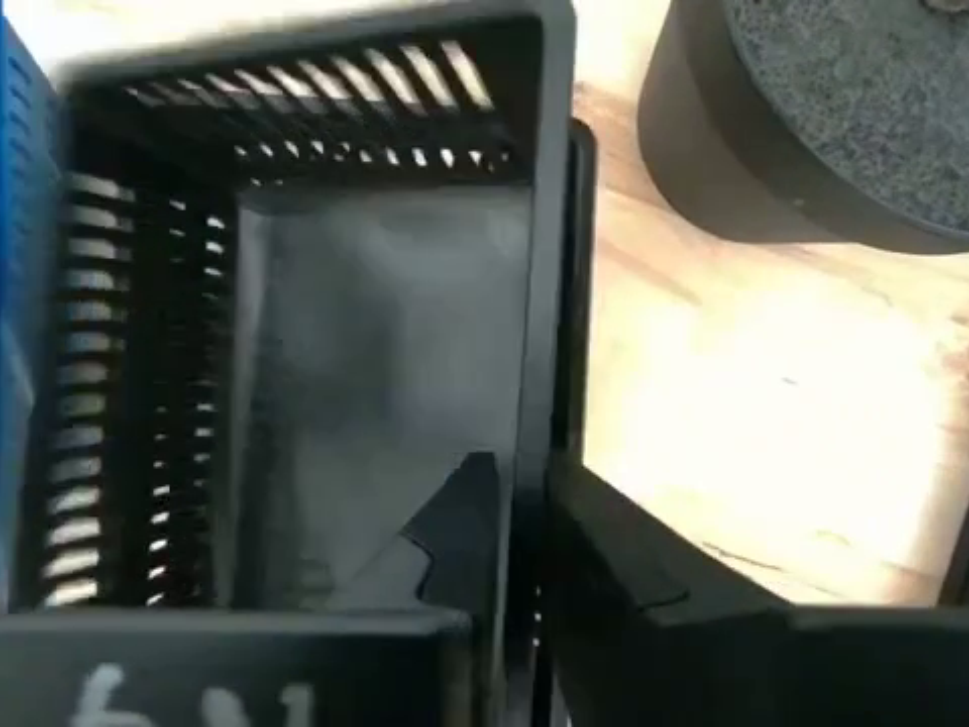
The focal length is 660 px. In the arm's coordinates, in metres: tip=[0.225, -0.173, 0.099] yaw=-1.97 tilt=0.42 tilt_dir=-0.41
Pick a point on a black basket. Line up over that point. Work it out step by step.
Black basket: at (303, 346)
Where the gripper would land: (477, 441)
Gap right in the image ≈ -0.051 m
Gap up in the image ≈ 0.028 m
Image right, in the arm's axes = (cos(yaw), sin(yaw)) = (cos(-1.97), sin(-1.97)) = (-0.389, -0.921)
Image up, in the arm's axes = (-sin(yaw), cos(yaw)) = (0.921, -0.389)
Move = gap right × image right + gap up × image up = -0.051 × (-0.389, -0.921) + 0.028 × (0.921, -0.389) = (0.046, 0.036) m
New position = tip + move = (0.225, -0.173) + (0.046, 0.036) = (0.271, -0.137) m
Length of the move = √(0.046² + 0.036²) = 0.058 m
Lined up already (within 0.02 m)? 0.058 ≥ 0.02, so no
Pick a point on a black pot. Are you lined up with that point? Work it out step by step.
Black pot: at (846, 101)
Where the gripper would land: (477, 441)
Gap right in the image ≈ 0.072 m
Gap up in the image ≈ 0.075 m
Image right, in the arm's axes = (cos(yaw), sin(yaw)) = (cos(-1.97), sin(-1.97)) = (-0.389, -0.921)
Image up, in the arm's axes = (-sin(yaw), cos(yaw)) = (0.921, -0.389)
Move = gap right × image right + gap up × image up = 0.072 × (-0.389, -0.921) + 0.075 × (0.921, -0.389) = (0.041, -0.095) m
New position = tip + move = (0.225, -0.173) + (0.041, -0.095) = (0.266, -0.268) m
Length of the move = √(0.041² + (-0.095)²) = 0.103 m
Lined up (within 0.02 m)? 0.103 ≥ 0.02, so no
